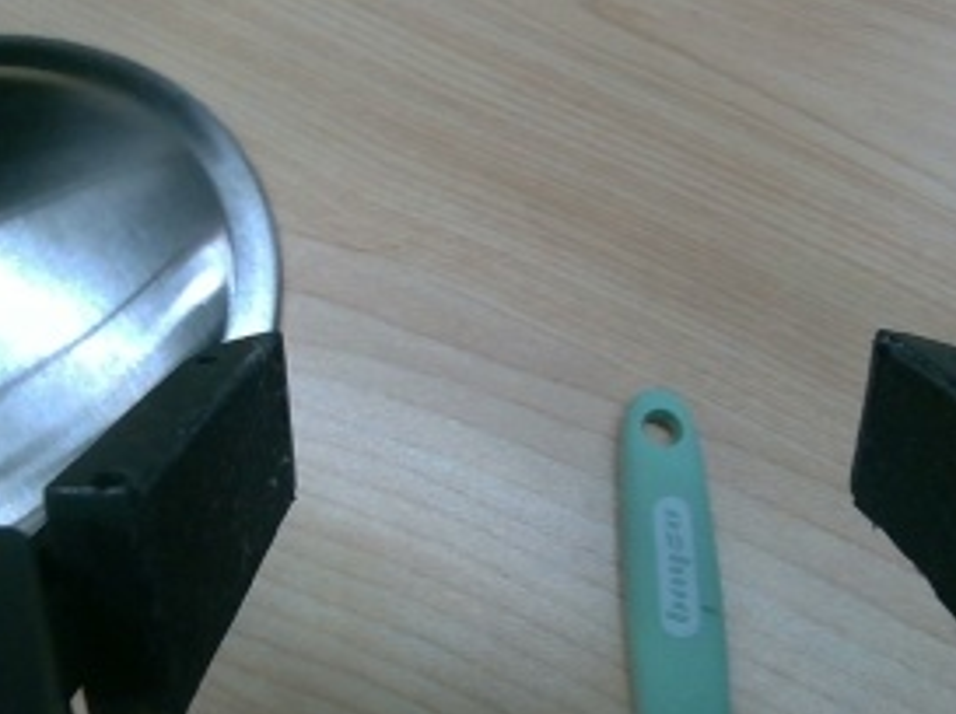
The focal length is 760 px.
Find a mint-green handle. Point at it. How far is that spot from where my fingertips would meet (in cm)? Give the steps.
Where the fingertips would meet: pixel (570, 369), depth ≈ 11.2 cm
Mint-green handle: pixel (674, 586), depth ≈ 13.6 cm
Forward = object depth - fingertip depth = 13.6 - 11.2 = 2.4 cm
Right of the fingertips ≈ 2.0 cm
Down from the fingertips ≈ 4.0 cm
Distance = sqrt(forward^2 + right^2 + down^2) = sqrt(2.4^2 + 2.0^2 + 4.0^2) = 5.1 cm
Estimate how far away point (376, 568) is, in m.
0.14
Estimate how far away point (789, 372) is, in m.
0.16
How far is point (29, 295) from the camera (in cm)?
16.0
